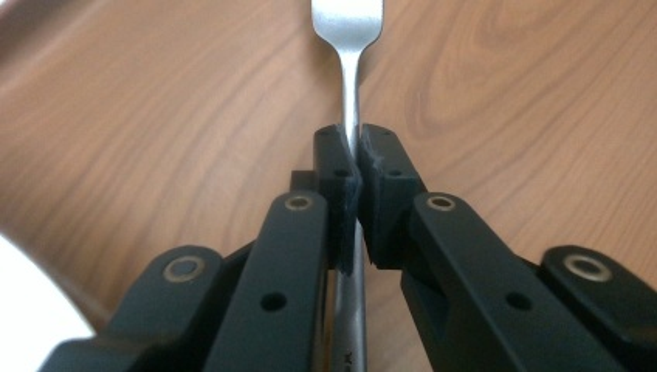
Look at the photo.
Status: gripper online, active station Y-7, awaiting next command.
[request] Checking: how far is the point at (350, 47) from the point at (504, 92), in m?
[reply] 0.067 m
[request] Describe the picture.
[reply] A black robot gripper holds a slim silver metal utensil over a brown wood-grain surface, with part of a white object at the left.
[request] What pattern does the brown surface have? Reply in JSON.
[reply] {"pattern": "wood grain"}
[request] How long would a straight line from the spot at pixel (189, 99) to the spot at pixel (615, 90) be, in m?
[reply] 0.172 m
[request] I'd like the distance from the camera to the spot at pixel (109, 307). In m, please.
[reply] 0.110 m
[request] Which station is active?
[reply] Station Y-7
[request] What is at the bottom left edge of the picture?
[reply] It is part of a white object with a curved edge.
